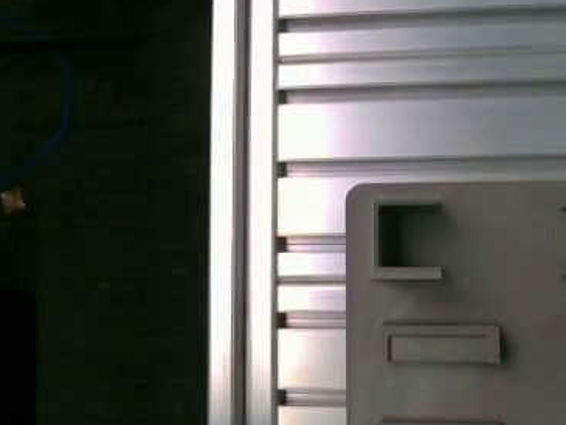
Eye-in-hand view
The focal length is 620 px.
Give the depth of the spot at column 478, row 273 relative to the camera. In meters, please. 0.302 meters
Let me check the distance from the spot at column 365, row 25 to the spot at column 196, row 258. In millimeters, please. 1013 millimeters
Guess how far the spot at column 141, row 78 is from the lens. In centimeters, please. 132.2 centimeters
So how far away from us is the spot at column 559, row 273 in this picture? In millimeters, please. 296 millimeters
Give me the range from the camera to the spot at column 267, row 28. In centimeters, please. 33.1 centimeters
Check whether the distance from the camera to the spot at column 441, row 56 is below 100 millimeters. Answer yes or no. no
